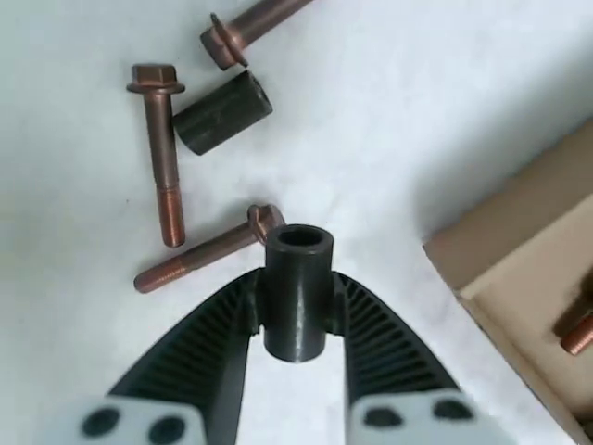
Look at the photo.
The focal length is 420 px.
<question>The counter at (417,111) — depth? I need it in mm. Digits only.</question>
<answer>161</answer>
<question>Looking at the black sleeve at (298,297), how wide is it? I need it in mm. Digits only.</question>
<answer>24</answer>
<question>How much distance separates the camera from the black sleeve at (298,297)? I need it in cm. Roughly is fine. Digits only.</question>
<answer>12</answer>
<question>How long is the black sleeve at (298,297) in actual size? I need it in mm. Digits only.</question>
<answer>41</answer>
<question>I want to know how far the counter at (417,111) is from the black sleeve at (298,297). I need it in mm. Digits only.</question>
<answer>90</answer>
